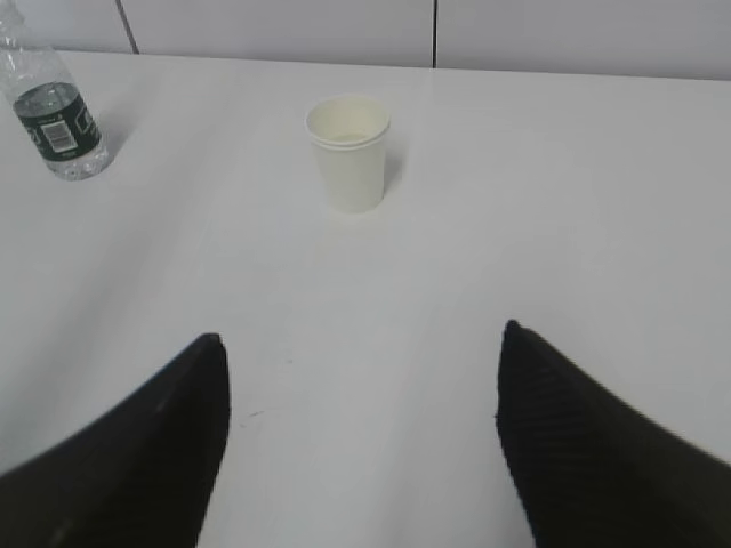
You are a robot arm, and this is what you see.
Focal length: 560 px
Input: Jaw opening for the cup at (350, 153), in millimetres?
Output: 59mm
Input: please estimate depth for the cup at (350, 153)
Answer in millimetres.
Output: 458mm
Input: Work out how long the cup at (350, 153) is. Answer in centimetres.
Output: 10.3cm
